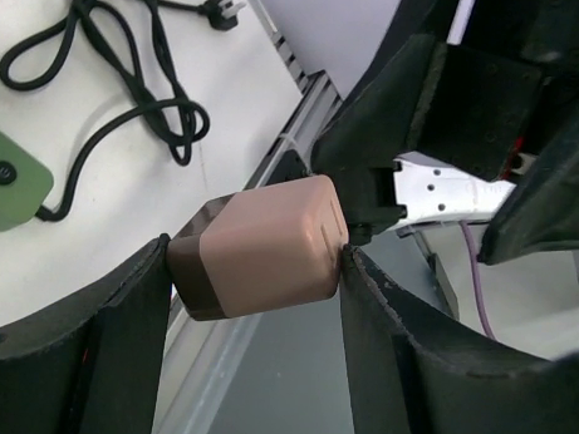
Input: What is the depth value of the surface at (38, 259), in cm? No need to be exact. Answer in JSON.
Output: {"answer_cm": 34}
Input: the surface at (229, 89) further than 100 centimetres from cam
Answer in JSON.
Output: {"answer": false}
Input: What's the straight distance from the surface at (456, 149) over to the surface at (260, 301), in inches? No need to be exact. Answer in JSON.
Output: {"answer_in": 5}
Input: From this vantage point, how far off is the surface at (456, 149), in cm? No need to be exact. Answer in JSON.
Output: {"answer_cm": 21}
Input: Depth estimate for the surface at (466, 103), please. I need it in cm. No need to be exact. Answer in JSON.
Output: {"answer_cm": 21}
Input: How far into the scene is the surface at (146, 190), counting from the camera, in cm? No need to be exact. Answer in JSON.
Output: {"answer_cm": 43}
